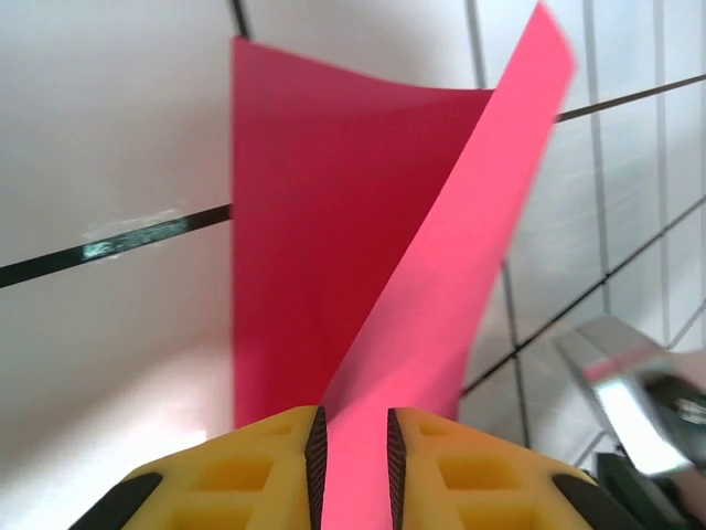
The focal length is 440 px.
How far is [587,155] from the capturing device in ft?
0.776

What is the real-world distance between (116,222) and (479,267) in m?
0.137

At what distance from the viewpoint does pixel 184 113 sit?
107 mm

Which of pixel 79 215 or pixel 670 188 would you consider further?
pixel 670 188

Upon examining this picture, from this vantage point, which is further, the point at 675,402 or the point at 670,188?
the point at 670,188

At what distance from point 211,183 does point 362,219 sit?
5.1 cm

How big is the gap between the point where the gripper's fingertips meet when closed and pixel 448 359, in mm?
91

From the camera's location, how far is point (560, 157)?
219 millimetres

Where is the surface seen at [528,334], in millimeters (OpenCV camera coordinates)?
(88, 33, 214)

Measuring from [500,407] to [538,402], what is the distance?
0.116ft

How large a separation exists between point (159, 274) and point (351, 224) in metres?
0.061

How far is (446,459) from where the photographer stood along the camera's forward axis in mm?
69

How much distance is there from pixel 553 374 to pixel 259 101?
20.4 centimetres

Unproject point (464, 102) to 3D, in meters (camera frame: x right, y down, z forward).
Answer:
(0.045, -0.065, 0.170)

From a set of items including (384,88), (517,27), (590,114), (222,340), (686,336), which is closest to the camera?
(222,340)

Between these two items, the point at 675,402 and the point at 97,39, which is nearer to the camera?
the point at 97,39

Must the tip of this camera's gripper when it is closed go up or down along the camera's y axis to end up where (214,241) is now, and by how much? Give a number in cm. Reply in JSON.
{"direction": "up", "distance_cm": 4.1}

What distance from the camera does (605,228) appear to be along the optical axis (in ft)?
0.846

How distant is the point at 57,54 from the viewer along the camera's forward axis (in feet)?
0.296

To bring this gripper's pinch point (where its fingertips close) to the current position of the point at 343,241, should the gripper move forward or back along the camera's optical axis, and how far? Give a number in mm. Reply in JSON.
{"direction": "forward", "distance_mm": 46}

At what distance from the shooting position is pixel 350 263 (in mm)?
142

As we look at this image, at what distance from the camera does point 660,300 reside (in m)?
0.328

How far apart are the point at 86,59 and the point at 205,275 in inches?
2.16

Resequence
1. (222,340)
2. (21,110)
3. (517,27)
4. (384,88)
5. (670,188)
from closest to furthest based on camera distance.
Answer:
(21,110) < (222,340) < (384,88) < (517,27) < (670,188)

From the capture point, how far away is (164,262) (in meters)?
0.107

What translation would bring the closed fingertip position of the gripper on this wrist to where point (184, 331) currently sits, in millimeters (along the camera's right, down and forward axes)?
(-44, -18, 18)

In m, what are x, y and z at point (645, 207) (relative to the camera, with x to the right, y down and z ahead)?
(0.201, -0.041, 0.295)
